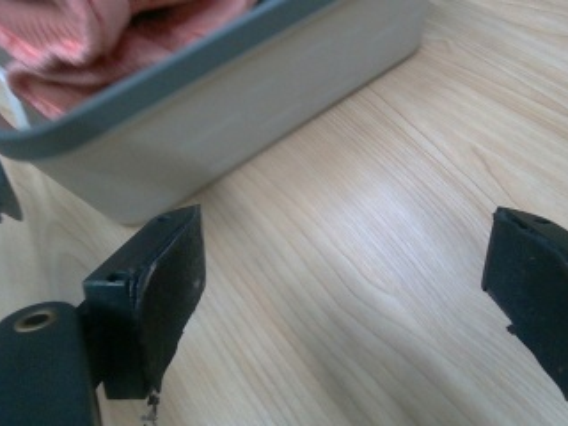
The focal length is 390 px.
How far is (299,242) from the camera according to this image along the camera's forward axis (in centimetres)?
20.7

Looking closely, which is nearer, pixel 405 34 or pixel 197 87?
pixel 197 87

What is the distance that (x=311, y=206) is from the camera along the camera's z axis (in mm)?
216

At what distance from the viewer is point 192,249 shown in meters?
0.090

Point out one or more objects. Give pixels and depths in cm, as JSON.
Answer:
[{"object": "bin wall", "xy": [224, 114], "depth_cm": 20.2}]

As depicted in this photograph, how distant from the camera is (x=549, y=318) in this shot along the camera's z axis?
0.073 meters

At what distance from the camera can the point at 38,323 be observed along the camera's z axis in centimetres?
6.5

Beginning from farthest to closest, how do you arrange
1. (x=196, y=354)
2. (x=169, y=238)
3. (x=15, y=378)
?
(x=196, y=354)
(x=169, y=238)
(x=15, y=378)

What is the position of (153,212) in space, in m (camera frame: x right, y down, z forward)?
(-0.075, -0.001, 0.227)

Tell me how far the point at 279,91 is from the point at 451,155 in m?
0.104

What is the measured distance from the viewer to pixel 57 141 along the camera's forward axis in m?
0.161

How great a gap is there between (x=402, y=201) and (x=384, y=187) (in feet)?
0.043

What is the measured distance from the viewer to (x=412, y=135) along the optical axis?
22.7 centimetres

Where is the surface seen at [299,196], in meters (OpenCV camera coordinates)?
(0.009, -0.010, 0.222)

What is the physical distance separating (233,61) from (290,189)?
0.078m

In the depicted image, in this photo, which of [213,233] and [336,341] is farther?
[213,233]

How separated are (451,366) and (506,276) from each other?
9.2cm

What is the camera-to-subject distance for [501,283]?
88mm
